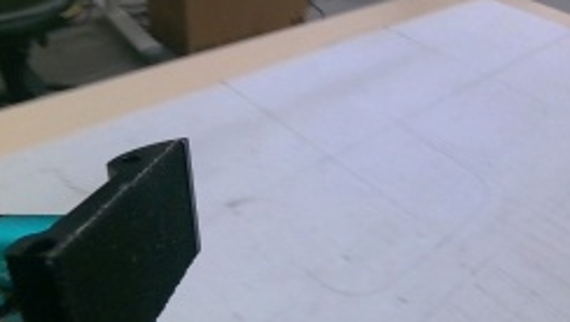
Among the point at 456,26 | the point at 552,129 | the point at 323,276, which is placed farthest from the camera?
the point at 456,26

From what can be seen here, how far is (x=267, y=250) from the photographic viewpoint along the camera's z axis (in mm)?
289

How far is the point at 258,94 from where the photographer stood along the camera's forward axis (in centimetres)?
42.4

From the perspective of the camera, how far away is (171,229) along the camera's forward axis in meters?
0.08

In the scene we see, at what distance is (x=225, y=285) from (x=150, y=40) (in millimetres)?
1637

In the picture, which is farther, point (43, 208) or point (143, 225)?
point (43, 208)

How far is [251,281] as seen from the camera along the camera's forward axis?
0.27 meters

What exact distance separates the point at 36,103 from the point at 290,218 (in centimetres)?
22.5

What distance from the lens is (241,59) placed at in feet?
1.56

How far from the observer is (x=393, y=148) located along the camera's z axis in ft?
1.21

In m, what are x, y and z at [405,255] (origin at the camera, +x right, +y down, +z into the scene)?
(0.069, 0.054, 0.285)

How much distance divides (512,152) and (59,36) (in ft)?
6.08

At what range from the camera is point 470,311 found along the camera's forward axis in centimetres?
25.4

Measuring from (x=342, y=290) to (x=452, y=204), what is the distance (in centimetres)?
10.1

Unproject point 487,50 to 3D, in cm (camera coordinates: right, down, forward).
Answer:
(21.6, -11.9, 51.2)

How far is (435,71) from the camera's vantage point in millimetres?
468

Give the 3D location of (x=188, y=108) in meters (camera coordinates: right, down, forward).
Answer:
(-0.072, -0.041, 0.404)

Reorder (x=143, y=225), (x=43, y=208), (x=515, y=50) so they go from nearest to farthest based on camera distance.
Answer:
(x=143, y=225)
(x=43, y=208)
(x=515, y=50)

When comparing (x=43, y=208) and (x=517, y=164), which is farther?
(x=517, y=164)

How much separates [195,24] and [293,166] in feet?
4.88

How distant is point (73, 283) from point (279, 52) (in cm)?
44.5

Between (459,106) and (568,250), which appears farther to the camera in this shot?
(459,106)

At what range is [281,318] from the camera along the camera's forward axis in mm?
255
